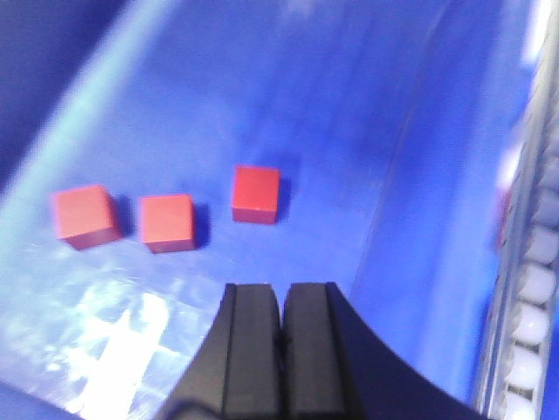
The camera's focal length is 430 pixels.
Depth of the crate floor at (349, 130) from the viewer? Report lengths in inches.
Its depth is about 16.6 in.

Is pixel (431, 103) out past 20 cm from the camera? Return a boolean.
true

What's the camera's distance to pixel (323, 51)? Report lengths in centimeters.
45.9 cm or so.

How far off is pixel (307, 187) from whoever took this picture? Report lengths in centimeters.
39.4 cm, roughly.

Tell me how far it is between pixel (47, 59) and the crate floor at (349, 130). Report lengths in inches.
~10.8 in

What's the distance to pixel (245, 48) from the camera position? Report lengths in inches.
Roughly 17.8 in.

